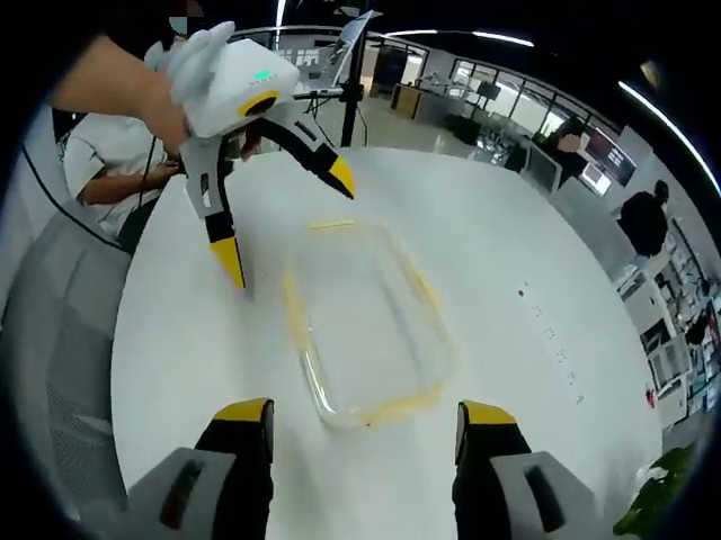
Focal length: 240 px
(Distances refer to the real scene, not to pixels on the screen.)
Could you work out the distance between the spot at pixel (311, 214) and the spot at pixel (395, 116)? That's roughly 466.0 cm.
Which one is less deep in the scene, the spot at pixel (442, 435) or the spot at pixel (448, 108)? Looks like the spot at pixel (442, 435).
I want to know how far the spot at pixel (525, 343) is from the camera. 25.6 cm.
